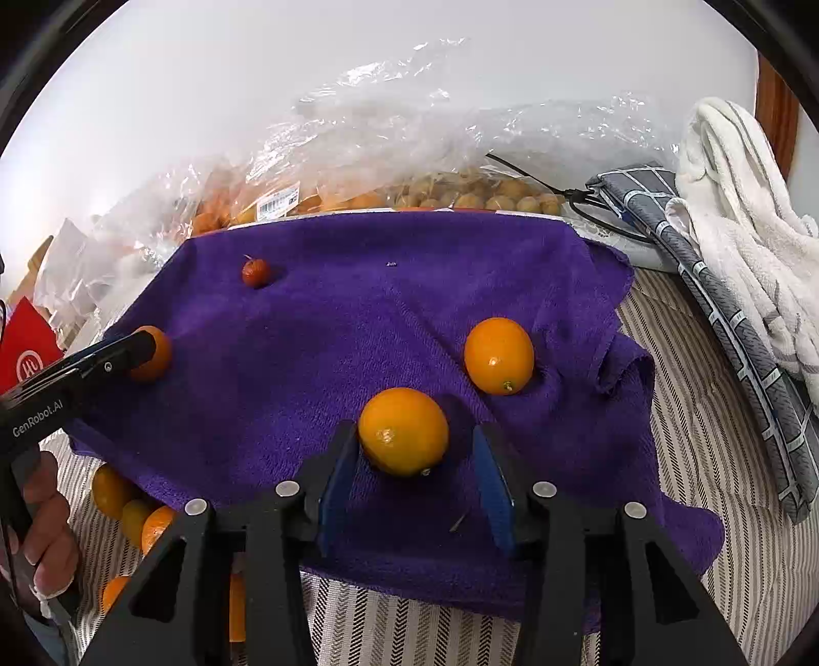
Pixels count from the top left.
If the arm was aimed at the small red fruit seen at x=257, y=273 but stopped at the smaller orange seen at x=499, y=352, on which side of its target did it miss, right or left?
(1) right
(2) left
1
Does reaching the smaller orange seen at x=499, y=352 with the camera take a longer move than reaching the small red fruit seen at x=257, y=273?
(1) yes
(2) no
2
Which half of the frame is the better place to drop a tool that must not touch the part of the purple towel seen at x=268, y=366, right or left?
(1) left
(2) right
2
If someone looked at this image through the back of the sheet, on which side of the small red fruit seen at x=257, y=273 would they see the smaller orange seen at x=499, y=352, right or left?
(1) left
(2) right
1
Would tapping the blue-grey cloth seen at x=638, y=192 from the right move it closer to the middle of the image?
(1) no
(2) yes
2
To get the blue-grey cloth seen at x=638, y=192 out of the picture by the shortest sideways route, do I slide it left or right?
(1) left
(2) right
2
